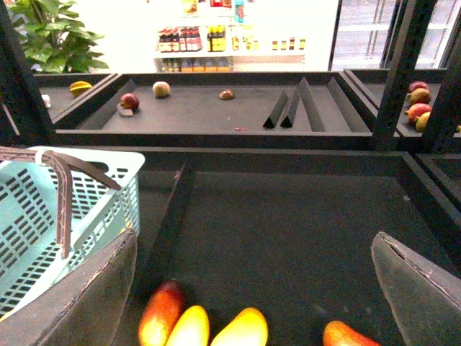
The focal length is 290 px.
1. How far is the basket handle @ (61, 162) from where the fingertips are? Measure in centimeters. A rough figure will do. Tell me briefly.
The basket handle @ (61, 162) is 36cm away.
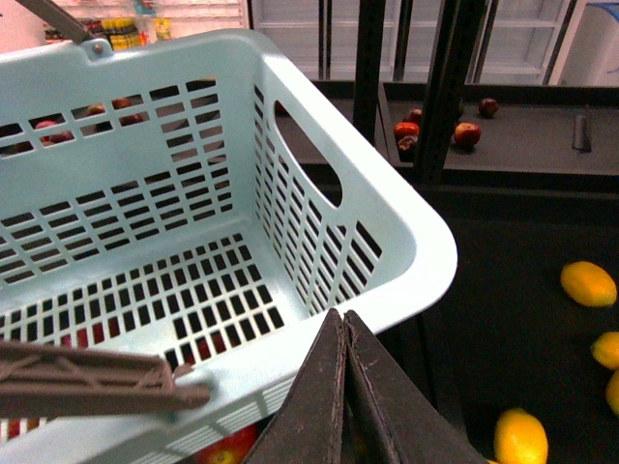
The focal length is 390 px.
2. How far is the basket handle @ (70, 23) from where the fingertips are? Measure in centimeters. A rough figure will do. Tell me briefly.
The basket handle @ (70, 23) is 30cm away.
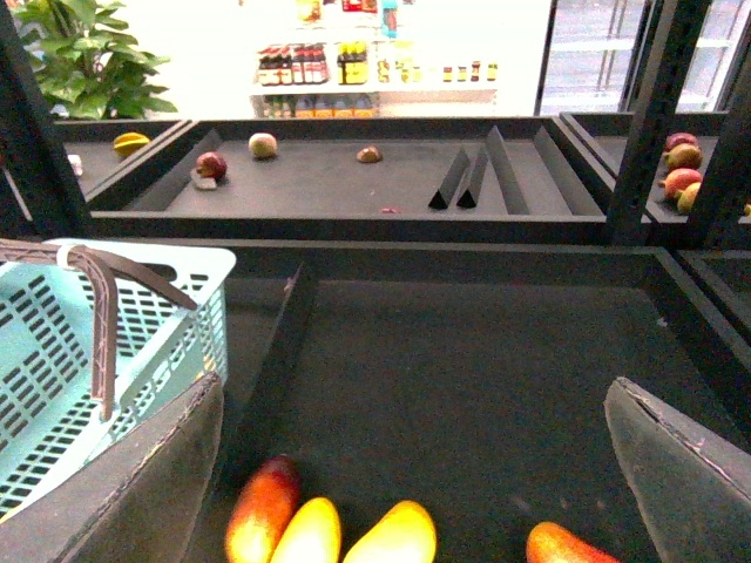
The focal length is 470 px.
3. How far is the basket handle @ (100, 266) from where the fingertips are? Measure in centimeters. A rough figure will do. Tell me briefly.
The basket handle @ (100, 266) is 36cm away.
